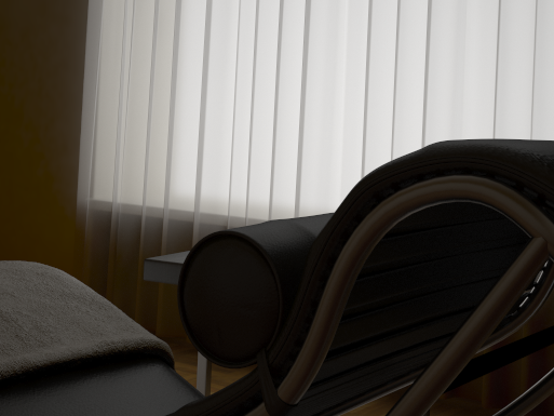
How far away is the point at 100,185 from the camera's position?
11.9 ft

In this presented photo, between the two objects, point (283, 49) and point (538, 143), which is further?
point (283, 49)

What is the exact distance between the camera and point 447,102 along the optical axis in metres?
2.76

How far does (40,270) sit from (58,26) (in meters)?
2.25

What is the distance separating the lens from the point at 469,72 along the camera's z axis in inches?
108

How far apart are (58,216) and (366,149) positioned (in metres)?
1.54

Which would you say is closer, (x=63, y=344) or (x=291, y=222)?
(x=291, y=222)

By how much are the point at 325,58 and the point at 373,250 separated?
2184 millimetres

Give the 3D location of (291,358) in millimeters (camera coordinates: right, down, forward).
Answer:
(13, 135, 887)

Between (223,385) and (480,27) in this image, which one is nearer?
(480,27)

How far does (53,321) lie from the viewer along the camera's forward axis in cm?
167

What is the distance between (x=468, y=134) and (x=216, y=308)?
6.42 feet

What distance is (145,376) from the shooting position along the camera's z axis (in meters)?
1.65

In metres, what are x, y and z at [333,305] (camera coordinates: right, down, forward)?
(0.05, 0.08, 0.83)

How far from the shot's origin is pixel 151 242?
3.49 metres

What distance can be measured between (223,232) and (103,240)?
110 inches

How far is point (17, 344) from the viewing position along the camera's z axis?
156 cm

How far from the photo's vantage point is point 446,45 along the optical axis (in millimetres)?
2752

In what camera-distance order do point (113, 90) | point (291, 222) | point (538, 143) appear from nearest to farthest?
point (538, 143) < point (291, 222) < point (113, 90)

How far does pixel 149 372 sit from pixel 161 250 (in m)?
1.77

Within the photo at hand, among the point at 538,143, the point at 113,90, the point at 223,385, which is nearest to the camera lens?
the point at 538,143

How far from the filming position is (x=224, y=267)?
92 cm

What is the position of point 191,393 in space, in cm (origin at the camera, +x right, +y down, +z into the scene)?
(-14, 31, 165)
